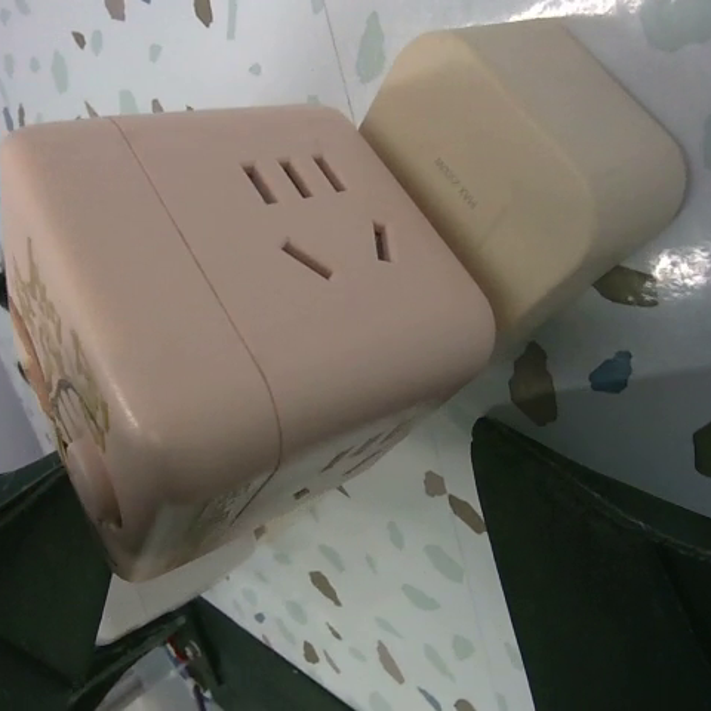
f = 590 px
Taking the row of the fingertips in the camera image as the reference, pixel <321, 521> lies below it.
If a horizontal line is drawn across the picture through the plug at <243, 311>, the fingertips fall below it.
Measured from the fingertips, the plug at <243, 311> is 8.0cm away.
